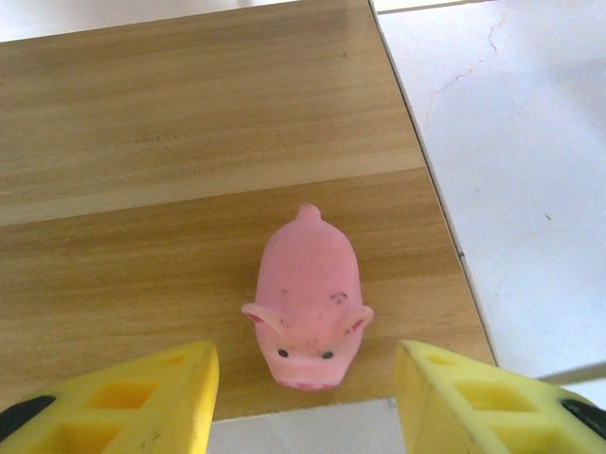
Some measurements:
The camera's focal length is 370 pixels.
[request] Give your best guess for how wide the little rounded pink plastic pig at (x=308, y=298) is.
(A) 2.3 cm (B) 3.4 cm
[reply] B
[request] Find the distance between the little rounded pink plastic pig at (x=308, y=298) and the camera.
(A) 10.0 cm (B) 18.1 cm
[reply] A
